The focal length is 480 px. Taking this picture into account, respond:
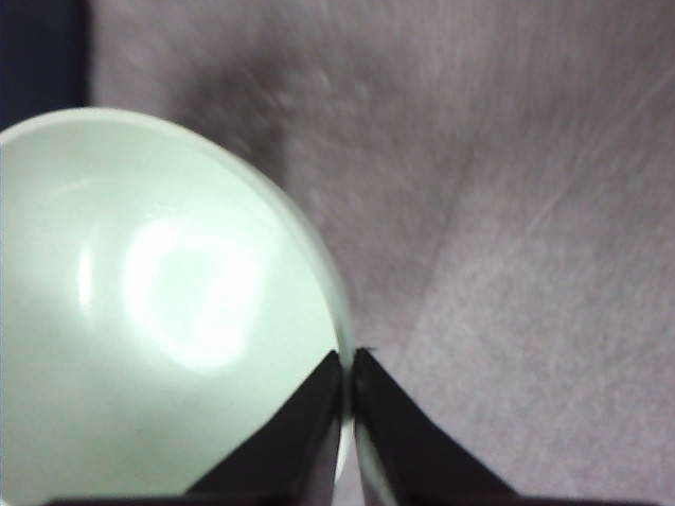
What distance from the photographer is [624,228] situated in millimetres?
186

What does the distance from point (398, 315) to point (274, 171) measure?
81 millimetres

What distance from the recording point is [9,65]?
0.689ft

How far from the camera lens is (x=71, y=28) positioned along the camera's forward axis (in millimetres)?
205

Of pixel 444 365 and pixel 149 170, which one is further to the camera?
pixel 444 365

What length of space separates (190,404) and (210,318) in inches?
1.19

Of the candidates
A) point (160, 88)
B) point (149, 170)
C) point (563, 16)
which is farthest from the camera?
point (160, 88)

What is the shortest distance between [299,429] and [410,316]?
0.12 meters

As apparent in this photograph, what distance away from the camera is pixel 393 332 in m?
0.20

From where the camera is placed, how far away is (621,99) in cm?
17.9

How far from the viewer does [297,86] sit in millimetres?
197

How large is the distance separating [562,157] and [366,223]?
8.1cm

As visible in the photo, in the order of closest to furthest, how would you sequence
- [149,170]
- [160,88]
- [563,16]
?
[149,170] → [563,16] → [160,88]

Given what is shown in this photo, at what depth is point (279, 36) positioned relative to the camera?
0.641ft

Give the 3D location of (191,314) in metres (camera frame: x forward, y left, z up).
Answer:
(0.172, 0.052, -0.022)

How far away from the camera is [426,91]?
19.0 cm

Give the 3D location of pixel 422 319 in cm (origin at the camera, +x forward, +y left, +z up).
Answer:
(20.3, -3.6, -2.8)

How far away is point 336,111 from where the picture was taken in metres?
0.20

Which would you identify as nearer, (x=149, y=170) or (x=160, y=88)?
(x=149, y=170)

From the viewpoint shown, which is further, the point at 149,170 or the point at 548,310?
the point at 548,310

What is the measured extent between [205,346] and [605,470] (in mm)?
172

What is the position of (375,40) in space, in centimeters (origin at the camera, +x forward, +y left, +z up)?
(19.0, -1.5, 8.4)
